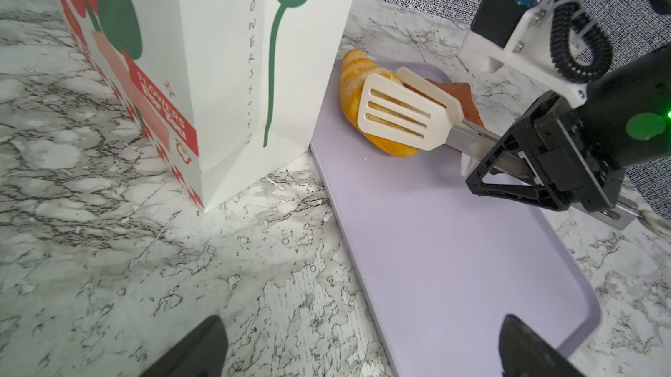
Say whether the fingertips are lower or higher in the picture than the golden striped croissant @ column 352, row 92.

In the picture, the fingertips appear lower than the golden striped croissant @ column 352, row 92.

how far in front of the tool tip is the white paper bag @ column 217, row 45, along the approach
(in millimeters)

77 mm.

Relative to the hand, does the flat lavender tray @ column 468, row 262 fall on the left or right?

For the flat lavender tray @ column 468, row 262, it's right.

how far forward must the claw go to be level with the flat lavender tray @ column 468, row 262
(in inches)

Roughly 6.1 in.

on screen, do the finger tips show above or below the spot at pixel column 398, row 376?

In the image, the finger tips are above the spot at pixel column 398, row 376.

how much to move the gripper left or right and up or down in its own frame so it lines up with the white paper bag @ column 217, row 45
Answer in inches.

Move 2.5 in left and 3.1 in up.

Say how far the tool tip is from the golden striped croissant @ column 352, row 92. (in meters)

My estimate: 0.224 m.

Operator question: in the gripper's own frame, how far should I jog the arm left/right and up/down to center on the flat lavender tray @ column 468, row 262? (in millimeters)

Shift 113 mm right and 119 mm down.

